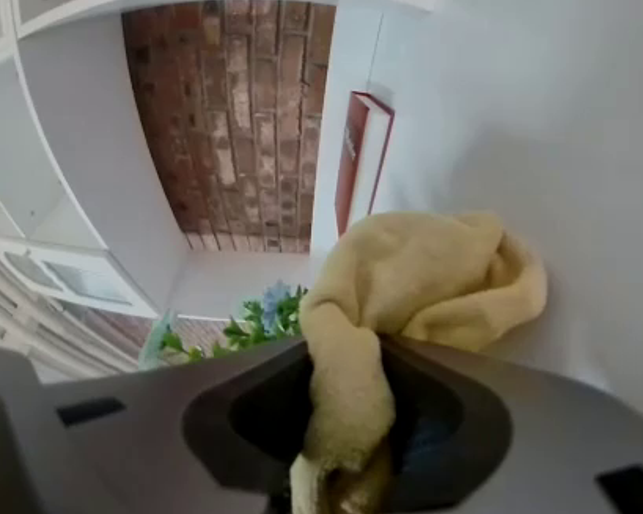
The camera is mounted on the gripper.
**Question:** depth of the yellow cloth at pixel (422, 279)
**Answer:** 10.1 centimeters

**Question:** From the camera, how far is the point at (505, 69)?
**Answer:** 8.6 centimeters

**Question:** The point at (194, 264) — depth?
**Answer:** 75.9 centimeters

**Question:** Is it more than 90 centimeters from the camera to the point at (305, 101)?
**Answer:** nope

